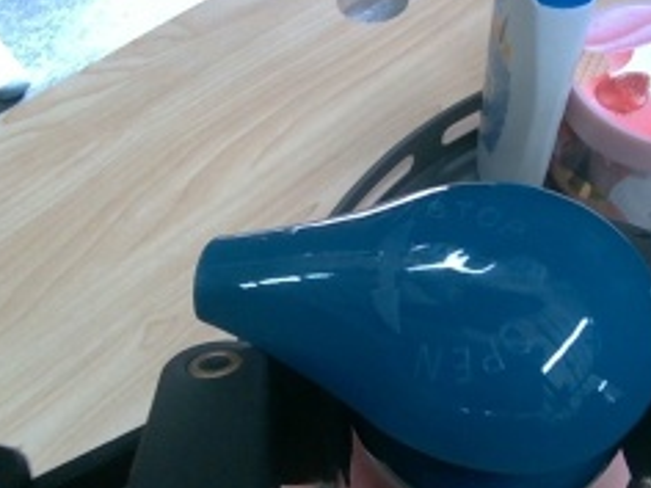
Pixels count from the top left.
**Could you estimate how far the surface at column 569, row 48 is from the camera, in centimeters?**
I'd say 21.1 centimeters.

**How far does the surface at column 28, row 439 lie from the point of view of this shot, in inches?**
Looks like 11.2 inches.

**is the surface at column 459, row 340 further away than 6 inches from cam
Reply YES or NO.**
NO

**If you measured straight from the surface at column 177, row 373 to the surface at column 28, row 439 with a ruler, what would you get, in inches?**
Somewhere around 9.7 inches.

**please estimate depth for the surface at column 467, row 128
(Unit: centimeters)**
It's about 33.3 centimeters away.

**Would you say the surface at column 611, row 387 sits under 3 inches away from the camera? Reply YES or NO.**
YES

